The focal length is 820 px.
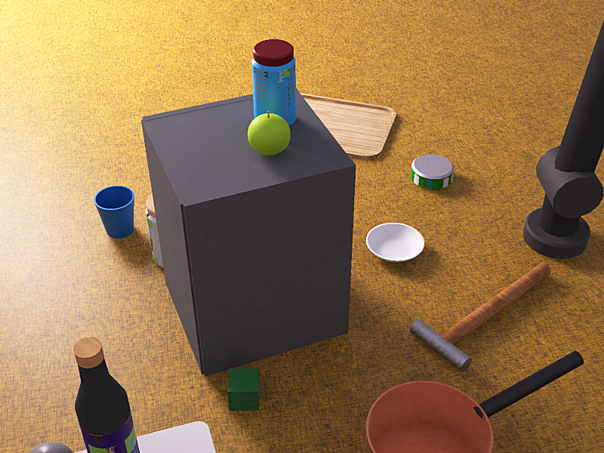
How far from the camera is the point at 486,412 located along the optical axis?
1134 mm

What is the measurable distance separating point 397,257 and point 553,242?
0.28 m

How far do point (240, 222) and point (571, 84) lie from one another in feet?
3.86

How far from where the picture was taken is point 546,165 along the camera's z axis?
1.47 meters

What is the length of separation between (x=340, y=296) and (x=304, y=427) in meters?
0.21

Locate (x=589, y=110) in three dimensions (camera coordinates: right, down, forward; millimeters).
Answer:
(468, -189, 1343)

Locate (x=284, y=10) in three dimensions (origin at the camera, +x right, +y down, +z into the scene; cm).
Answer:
(-5.0, -60.6, 231.3)

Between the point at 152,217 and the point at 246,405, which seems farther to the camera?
the point at 152,217

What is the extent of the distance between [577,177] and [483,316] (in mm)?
287

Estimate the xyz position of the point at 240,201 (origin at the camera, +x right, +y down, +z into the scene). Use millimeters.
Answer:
(-83, -33, 1114)

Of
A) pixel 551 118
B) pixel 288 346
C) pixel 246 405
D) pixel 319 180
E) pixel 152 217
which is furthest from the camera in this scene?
pixel 551 118

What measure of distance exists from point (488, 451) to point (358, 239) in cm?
55.1

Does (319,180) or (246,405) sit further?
(246,405)

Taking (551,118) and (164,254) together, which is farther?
(551,118)

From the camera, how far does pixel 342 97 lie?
195.2cm

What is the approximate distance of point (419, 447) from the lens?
119.5cm

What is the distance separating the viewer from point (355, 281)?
4.812ft

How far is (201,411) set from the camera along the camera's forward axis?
1.25 meters

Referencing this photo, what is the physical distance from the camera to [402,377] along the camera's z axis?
1.30 m

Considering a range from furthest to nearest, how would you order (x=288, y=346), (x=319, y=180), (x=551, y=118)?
(x=551, y=118) > (x=288, y=346) > (x=319, y=180)

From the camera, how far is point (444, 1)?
235.0cm

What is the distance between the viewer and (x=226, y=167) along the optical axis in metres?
1.15

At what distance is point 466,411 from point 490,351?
0.20 m
